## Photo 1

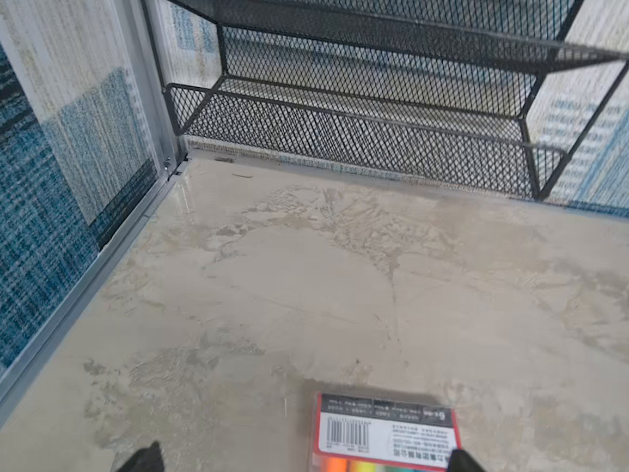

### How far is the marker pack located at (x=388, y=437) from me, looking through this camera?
approximately 225 millimeters

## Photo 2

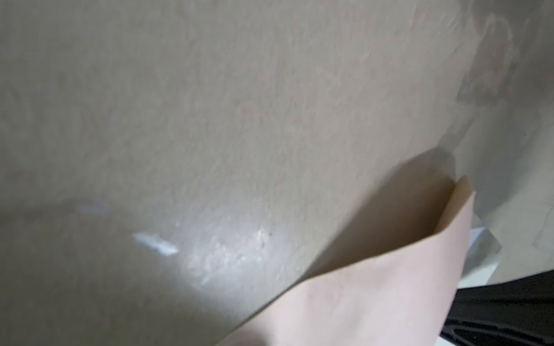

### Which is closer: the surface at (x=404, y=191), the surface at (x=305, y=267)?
the surface at (x=305, y=267)

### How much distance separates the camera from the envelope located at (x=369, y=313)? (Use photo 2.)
approximately 109 millimeters

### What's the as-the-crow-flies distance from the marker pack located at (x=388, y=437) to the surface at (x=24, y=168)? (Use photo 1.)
approximately 347 millimeters

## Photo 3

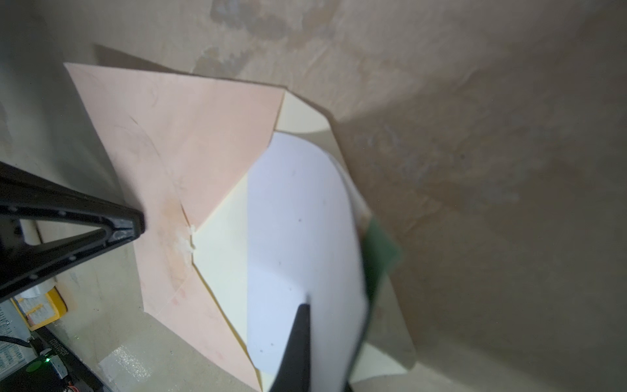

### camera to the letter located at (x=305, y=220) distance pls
approximately 85 millimeters

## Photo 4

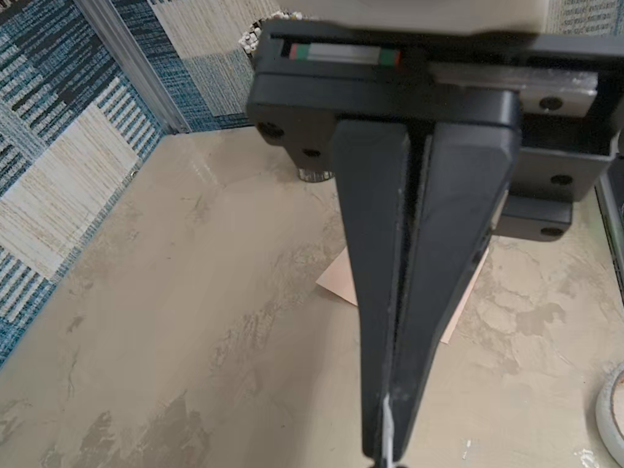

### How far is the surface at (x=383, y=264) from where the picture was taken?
approximately 99 millimeters

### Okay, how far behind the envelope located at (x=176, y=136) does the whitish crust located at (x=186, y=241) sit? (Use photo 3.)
approximately 20 millimeters

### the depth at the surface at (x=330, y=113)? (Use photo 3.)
approximately 71 millimeters

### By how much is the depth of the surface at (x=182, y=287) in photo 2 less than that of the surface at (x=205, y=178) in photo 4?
637 millimeters

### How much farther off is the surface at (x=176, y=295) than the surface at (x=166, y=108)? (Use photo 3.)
approximately 45 millimeters

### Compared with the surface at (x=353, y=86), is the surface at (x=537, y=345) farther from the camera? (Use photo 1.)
no

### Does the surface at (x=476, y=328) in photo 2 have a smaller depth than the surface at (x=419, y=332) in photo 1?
yes

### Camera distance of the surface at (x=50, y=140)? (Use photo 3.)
approximately 161 millimeters

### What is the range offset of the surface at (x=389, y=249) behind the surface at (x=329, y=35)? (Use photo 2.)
approximately 46 millimeters

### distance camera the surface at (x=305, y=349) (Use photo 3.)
approximately 68 millimeters

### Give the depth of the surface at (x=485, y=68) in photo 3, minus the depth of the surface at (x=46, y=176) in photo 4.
-635 millimeters

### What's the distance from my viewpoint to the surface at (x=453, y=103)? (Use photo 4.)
approximately 96 millimeters

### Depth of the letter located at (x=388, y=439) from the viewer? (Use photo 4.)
approximately 94 millimeters

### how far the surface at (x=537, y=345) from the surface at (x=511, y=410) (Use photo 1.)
approximately 65 millimeters

